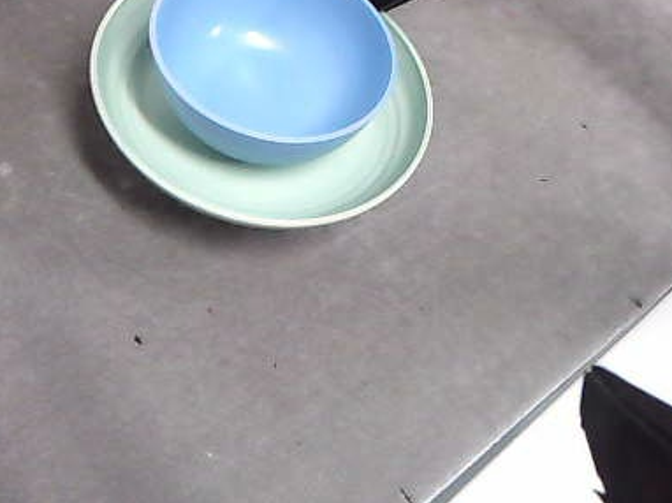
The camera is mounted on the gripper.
- Estimate how far from the lens the green plate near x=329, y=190 is.
[A] 828 millimeters [B] 280 millimeters [C] 482 millimeters
- C
- Q: how far are the fingertips from the blue bowl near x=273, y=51?
[A] 422 millimeters [B] 719 millimeters
- A
- Test item: indicate whether the green plate is located left or right of the gripper.
[A] right [B] left
- A
